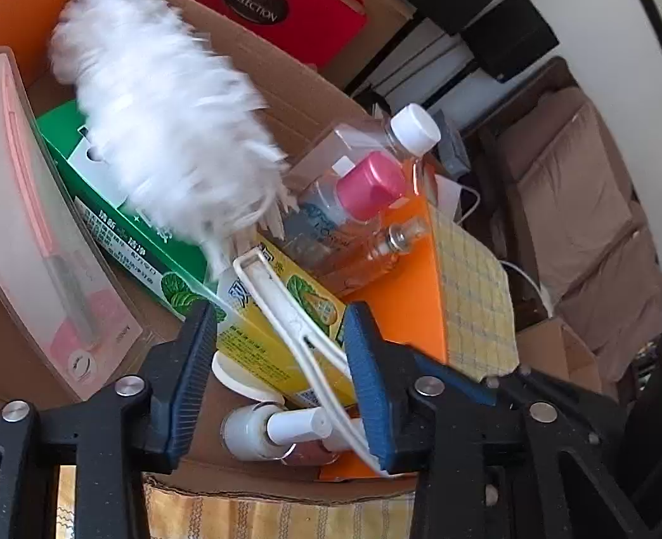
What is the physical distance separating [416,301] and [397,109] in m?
1.029

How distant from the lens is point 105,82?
5.91 inches

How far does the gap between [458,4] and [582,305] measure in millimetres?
1247

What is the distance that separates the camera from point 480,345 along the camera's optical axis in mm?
435

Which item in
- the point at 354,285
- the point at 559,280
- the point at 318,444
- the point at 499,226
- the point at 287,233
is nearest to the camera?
the point at 318,444

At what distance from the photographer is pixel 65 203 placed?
15.6 cm

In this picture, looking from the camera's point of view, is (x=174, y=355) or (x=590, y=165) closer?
(x=174, y=355)

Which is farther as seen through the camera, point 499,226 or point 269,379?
point 499,226

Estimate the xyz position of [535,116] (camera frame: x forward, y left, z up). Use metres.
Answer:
(1.006, -0.635, 0.431)

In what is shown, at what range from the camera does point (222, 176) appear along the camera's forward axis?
0.150 m

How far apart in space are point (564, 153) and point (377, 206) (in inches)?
40.05

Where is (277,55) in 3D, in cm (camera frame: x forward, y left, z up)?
(23.9, 3.4, 14.6)

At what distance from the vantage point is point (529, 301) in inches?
26.97

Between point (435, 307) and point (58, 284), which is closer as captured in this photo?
point (58, 284)

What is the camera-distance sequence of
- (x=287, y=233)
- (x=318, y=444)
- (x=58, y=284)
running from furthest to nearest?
(x=287, y=233) > (x=318, y=444) > (x=58, y=284)

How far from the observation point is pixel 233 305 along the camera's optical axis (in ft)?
0.599

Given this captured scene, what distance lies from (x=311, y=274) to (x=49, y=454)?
0.188 meters

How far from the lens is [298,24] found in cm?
51.7

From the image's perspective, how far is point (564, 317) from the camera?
4.524 ft

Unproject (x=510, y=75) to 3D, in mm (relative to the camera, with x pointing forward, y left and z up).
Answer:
(875, -499, 491)

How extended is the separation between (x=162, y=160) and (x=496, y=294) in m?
0.486

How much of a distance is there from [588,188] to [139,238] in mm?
1226

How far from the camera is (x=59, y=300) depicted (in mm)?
143
